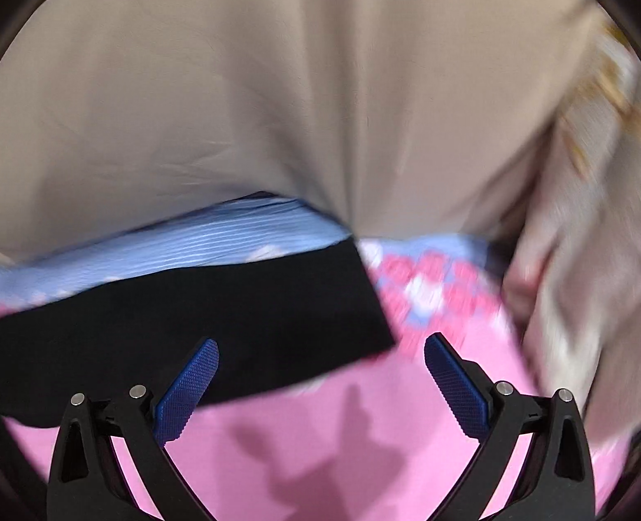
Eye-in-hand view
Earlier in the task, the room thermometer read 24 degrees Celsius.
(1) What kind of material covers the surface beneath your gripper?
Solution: Fabric
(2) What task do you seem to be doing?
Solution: Handling or tidying cloth items
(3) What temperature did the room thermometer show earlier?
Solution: The room thermometer showed 24 degrees Celsius.
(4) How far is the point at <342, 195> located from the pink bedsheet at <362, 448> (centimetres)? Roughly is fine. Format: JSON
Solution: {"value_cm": 20}
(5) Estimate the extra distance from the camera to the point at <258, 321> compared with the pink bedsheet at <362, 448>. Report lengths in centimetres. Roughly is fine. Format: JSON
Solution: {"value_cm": 7}
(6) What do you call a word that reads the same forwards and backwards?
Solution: A word that reads the same in both directions is called a palindrome.
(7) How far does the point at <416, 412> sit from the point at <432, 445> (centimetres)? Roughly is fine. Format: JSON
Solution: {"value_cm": 3}
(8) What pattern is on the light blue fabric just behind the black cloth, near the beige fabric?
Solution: Stripes
